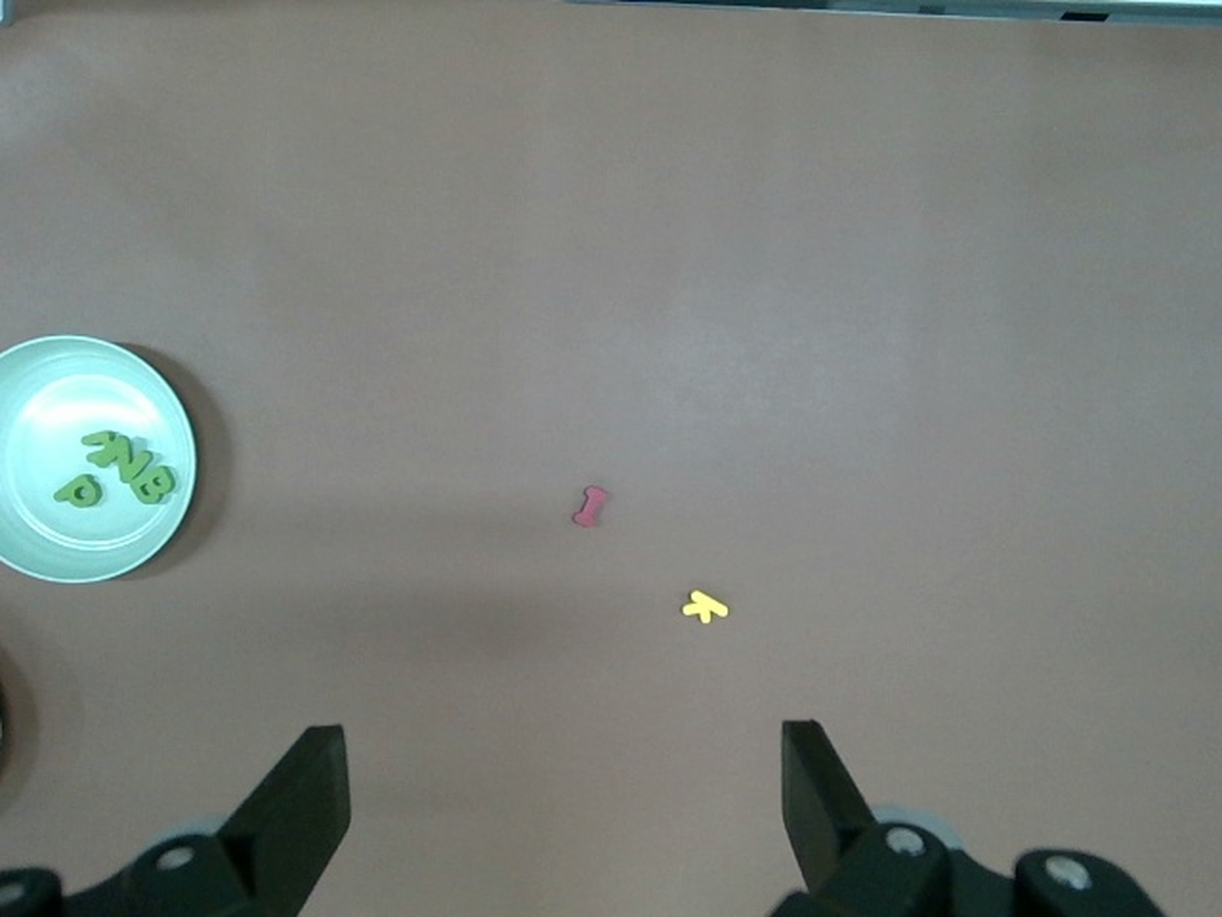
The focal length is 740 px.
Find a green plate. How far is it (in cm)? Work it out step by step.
Position in the image: (69, 390)
Opposite edges: (98, 341), (98, 579)
Apparent span = 579 − 341 = 238 px
Actual span ≈ 19.0 cm
Distance = focal length × actual span / apparent span = 740 × 19.0 / 238 = 59.1 cm
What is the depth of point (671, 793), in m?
0.619
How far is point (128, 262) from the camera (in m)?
0.603
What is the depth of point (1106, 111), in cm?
59.8
